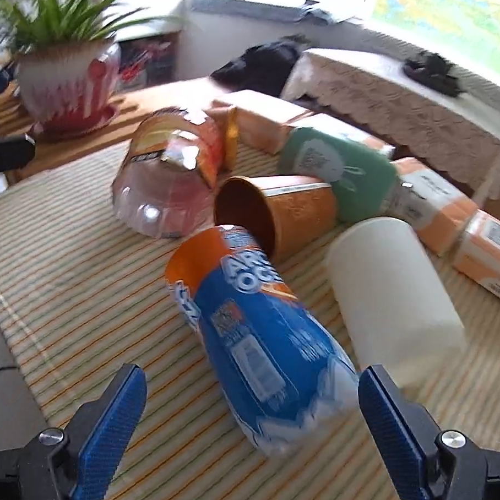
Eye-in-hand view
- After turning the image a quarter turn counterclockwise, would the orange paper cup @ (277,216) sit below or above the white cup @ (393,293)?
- Below
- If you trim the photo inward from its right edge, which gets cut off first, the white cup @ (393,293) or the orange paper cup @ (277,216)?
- The white cup
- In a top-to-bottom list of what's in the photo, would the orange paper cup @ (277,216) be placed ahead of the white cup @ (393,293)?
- Yes
